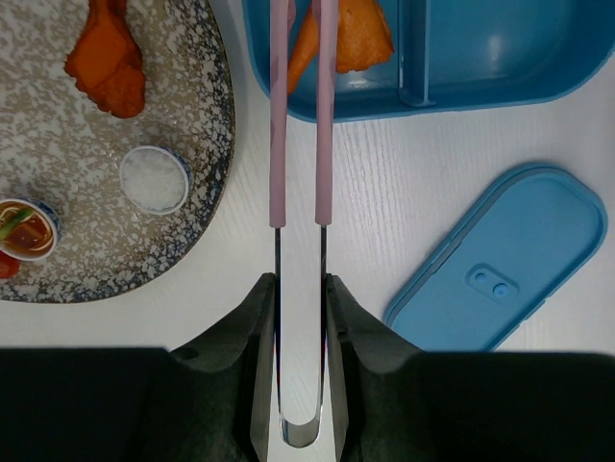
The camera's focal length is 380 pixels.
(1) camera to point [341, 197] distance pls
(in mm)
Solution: That's 263 millimeters.
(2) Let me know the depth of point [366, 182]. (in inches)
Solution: Its depth is about 10.2 inches.
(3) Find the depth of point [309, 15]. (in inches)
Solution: Somewhere near 7.7 inches.
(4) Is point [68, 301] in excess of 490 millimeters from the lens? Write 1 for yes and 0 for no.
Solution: 0
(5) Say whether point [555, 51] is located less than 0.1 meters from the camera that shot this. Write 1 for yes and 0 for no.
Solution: 0
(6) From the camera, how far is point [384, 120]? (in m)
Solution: That's 0.242 meters.
